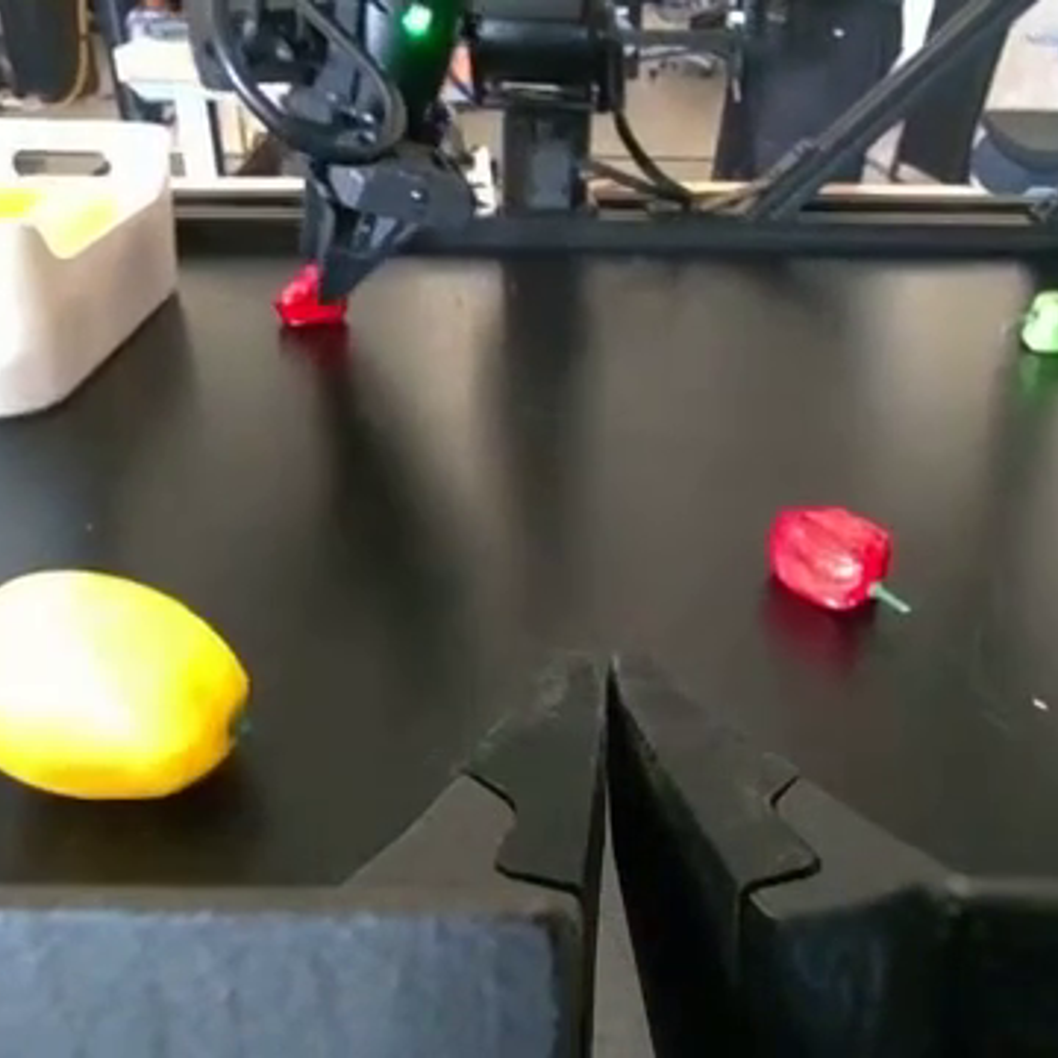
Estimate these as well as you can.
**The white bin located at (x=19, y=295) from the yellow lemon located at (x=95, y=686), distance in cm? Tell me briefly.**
Around 23.4 centimetres.

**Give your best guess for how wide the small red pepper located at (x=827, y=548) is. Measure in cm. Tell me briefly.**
3.5 centimetres, roughly.

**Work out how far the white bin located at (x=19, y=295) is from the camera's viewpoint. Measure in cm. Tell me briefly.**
36.9 centimetres or so.

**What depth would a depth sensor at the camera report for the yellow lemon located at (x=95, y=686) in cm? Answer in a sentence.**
It's about 20.2 centimetres away.

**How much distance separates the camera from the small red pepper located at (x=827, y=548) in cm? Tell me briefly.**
Estimated at 28.7 centimetres.

